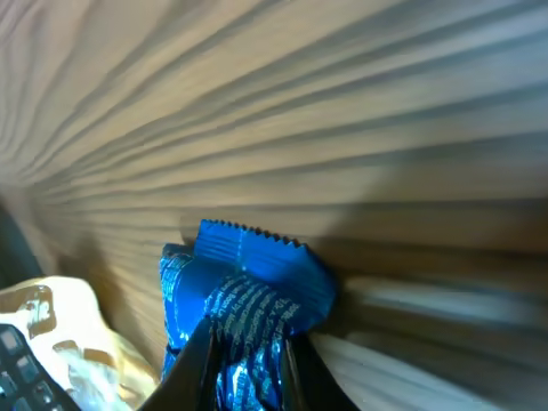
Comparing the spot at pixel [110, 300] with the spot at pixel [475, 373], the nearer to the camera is the spot at pixel [475, 373].
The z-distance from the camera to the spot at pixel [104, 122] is 12.2cm.
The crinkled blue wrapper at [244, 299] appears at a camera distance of 9.1cm.
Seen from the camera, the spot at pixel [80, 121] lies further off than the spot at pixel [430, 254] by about 6.8cm.
